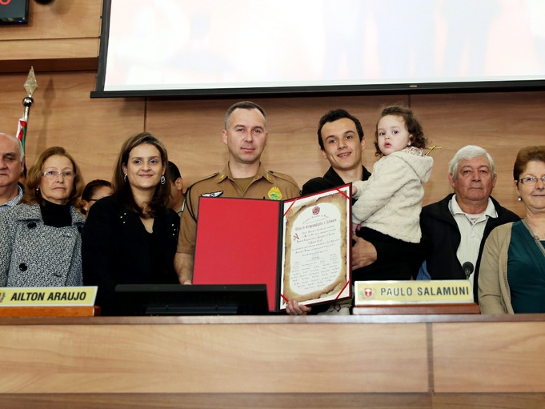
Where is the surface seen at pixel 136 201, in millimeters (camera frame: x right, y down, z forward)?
(-548, -13, 2896)

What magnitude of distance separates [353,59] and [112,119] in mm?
1498

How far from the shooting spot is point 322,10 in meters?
4.08

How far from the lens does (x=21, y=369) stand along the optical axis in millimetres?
1946

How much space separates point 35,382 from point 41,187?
132cm

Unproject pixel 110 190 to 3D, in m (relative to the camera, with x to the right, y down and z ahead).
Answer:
(-0.81, -0.07, 3.57)

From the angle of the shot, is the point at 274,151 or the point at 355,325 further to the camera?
the point at 274,151

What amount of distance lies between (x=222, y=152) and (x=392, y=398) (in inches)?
101

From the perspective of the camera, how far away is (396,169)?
8.67ft

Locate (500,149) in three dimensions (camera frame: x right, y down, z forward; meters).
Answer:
(1.28, -0.31, 4.08)

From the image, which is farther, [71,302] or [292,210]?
[292,210]

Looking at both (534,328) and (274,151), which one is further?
(274,151)

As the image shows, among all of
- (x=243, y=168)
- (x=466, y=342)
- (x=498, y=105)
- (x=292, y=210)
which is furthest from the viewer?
(x=498, y=105)

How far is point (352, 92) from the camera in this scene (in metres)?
3.98

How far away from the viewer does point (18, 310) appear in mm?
2090

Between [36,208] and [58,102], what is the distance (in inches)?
66.0

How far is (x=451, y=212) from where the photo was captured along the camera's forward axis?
312cm

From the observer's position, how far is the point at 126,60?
4.16 metres

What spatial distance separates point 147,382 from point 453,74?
8.89ft

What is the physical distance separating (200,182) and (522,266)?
1327mm

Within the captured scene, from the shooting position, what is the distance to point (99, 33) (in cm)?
434

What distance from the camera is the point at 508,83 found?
12.8ft

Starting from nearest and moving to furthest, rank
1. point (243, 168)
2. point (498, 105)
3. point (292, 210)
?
point (292, 210) → point (243, 168) → point (498, 105)
